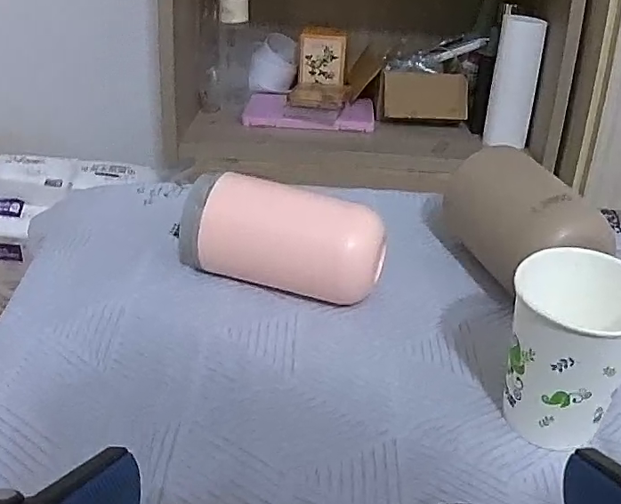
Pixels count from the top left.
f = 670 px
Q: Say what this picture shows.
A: A pink tumbler and a brown one lie on their sides on a pale, textured cloth, with a patterned paper cup standing nearby and a cluttered shelf behind.
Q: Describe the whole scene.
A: A surface covered with a pale blue-grey textured cloth holds two containers lying on their sides, one pink with a grey end and one brown, plus an upright white paper cup with a green leafy pattern. Behind it is a wooden shelf with small boxes, a pink flat item and a white roll. Two dark gripper tips show at the bottom corners.
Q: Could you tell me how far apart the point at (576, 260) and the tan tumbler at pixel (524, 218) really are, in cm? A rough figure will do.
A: It comes to 7 cm.
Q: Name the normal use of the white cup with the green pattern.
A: Holding drinks
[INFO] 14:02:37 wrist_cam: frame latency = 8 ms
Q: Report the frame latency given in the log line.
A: 8 ms
